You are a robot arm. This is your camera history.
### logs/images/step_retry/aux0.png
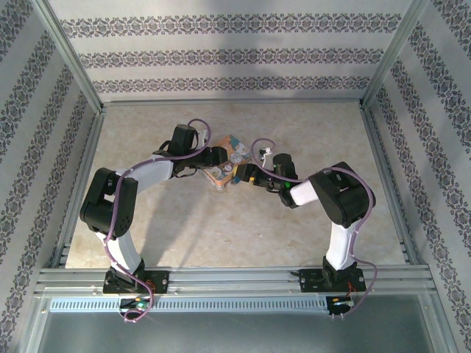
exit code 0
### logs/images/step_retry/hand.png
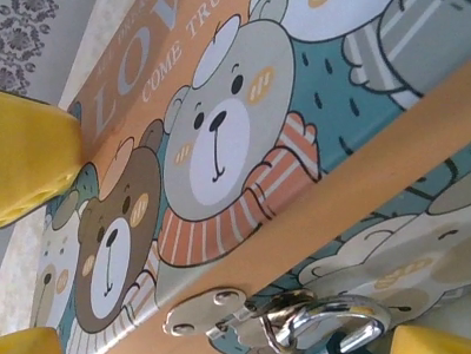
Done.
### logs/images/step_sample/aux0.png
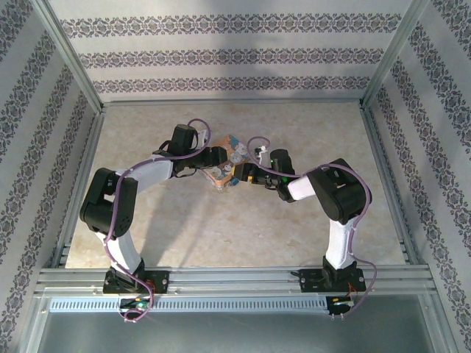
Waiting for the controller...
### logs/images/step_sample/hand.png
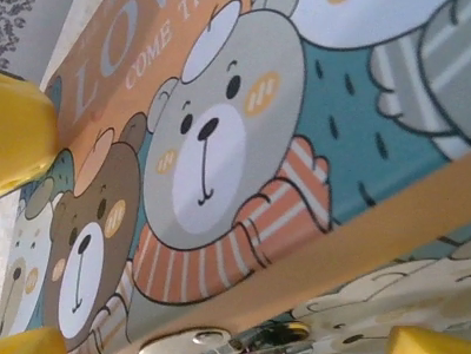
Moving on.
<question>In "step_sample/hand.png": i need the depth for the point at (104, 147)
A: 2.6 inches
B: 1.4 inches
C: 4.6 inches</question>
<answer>C</answer>
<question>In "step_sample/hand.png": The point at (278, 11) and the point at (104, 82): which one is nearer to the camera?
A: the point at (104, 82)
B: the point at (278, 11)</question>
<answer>B</answer>
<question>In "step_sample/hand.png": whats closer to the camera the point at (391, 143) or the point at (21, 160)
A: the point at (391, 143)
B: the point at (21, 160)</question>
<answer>A</answer>
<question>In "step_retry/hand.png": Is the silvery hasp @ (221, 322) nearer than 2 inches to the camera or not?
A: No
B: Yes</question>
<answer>A</answer>
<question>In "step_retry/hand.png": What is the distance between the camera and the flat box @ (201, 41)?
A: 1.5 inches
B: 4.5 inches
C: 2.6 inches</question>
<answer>B</answer>
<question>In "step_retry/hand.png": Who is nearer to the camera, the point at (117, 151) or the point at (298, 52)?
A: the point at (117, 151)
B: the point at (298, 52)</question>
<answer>B</answer>
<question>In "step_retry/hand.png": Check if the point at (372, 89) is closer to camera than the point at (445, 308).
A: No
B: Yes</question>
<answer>B</answer>
